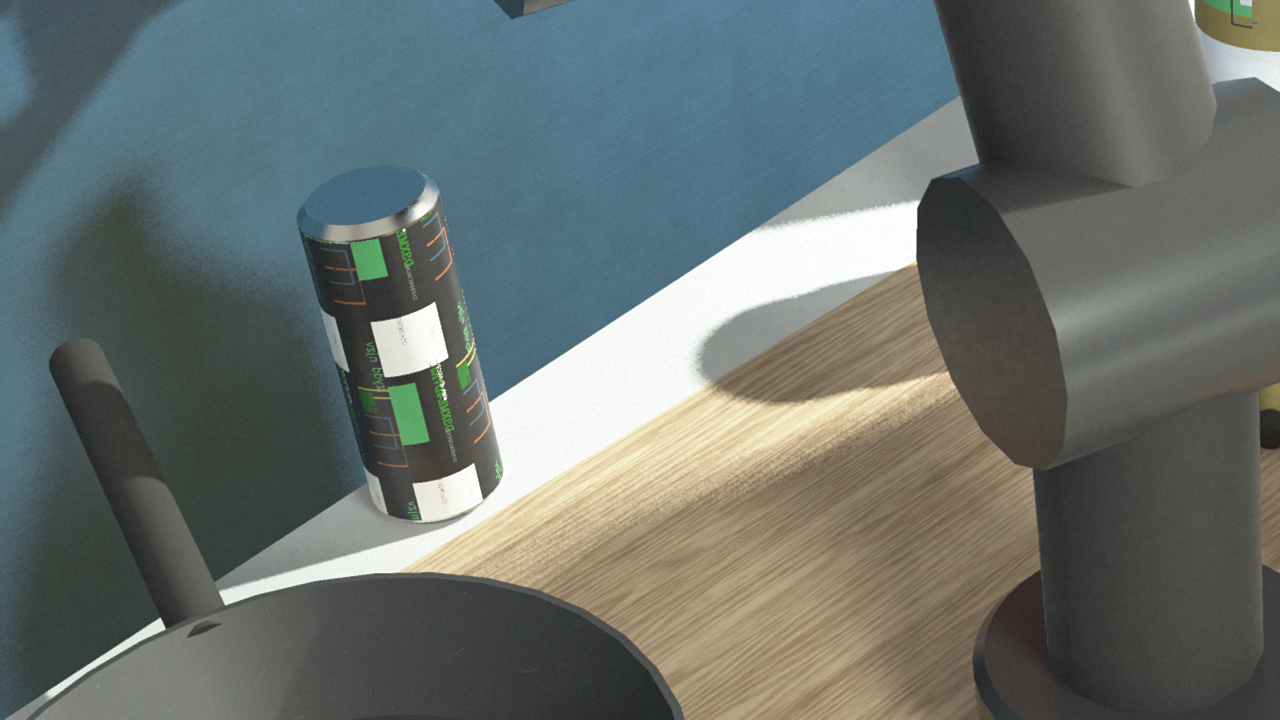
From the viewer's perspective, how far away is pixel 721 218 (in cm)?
141.7

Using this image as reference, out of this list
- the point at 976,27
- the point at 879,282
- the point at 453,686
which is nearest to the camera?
the point at 976,27

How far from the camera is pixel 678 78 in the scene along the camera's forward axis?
4.441ft

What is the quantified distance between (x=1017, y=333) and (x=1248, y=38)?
1.538ft

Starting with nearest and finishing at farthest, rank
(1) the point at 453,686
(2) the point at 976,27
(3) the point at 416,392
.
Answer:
(2) the point at 976,27
(1) the point at 453,686
(3) the point at 416,392

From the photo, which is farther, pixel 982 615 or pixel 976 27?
pixel 982 615

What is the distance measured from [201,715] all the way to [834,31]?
78.8 cm

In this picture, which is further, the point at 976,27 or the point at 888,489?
the point at 888,489

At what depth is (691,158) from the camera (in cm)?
138.2

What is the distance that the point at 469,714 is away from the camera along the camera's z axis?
778 millimetres

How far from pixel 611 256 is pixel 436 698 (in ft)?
1.982

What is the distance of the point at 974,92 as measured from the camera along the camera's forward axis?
0.619m

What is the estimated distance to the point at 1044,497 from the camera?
0.666m

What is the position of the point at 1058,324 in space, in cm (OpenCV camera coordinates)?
(10.7, -0.9, 58.5)

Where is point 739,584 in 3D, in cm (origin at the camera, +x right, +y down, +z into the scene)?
(3.6, 8.1, 82.3)

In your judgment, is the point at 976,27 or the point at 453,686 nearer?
the point at 976,27

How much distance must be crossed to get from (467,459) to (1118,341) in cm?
34.2

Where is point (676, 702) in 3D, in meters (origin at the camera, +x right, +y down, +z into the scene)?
(0.011, 0.106, 0.706)

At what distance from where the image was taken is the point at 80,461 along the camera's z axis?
113.1 centimetres

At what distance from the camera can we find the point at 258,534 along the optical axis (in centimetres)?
122.6

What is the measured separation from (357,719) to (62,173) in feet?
1.308

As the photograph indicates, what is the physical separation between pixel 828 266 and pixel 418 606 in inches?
11.79

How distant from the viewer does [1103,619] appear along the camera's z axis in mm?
669
